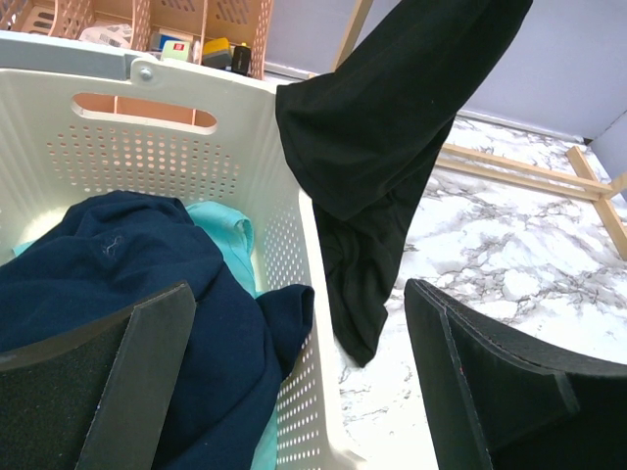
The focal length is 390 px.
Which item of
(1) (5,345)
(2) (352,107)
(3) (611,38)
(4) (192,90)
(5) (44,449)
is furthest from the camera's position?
(3) (611,38)

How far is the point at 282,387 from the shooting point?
1.068 ft

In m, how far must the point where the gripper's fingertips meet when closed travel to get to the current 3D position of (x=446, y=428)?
0.07

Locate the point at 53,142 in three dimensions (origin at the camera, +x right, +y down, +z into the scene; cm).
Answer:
(-23.1, -8.5, 33.2)

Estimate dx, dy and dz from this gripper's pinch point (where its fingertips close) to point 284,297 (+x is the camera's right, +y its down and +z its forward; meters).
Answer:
(-0.016, 0.023, 0.129)

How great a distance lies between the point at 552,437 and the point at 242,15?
681mm

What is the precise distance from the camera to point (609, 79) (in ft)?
2.56

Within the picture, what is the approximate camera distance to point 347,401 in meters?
0.40

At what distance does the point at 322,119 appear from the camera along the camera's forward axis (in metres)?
0.28

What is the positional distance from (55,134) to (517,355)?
0.38 meters

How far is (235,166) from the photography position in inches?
15.36

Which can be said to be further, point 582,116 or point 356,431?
point 582,116

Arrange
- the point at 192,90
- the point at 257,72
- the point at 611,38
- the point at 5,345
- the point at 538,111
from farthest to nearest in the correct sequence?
the point at 538,111, the point at 611,38, the point at 257,72, the point at 192,90, the point at 5,345

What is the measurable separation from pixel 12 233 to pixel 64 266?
0.544ft

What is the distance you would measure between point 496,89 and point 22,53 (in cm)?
78.3

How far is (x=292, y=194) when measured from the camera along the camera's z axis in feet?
1.07

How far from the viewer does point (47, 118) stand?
0.31 metres

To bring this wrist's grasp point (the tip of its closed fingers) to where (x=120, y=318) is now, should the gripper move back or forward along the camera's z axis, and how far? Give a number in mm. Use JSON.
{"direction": "back", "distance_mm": 49}

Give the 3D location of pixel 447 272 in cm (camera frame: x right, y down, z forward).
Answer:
(18.2, 4.6, 53.8)

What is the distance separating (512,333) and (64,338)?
106mm

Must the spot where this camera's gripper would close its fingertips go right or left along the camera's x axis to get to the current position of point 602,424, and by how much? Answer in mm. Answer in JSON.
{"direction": "right", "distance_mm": 46}

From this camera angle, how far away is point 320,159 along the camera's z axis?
296 millimetres

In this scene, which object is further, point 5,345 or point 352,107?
point 352,107

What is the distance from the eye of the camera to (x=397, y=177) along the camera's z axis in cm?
33.2

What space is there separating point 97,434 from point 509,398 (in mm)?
85

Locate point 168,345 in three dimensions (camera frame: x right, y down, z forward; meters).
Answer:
(-0.048, 0.033, 0.122)

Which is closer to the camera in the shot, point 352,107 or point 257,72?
point 352,107
